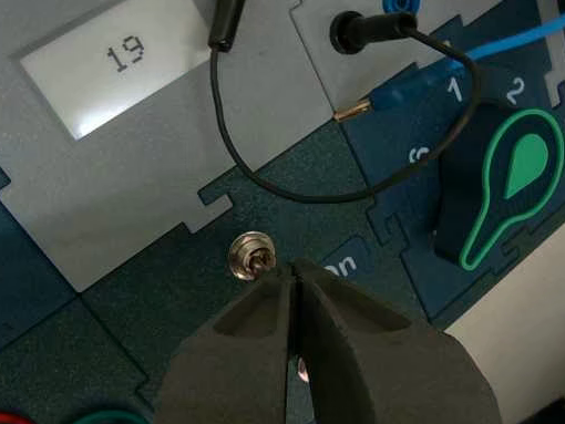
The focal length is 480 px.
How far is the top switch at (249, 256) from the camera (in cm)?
16.3
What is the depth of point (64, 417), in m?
0.151
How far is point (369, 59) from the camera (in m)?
0.166
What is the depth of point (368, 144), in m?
0.174
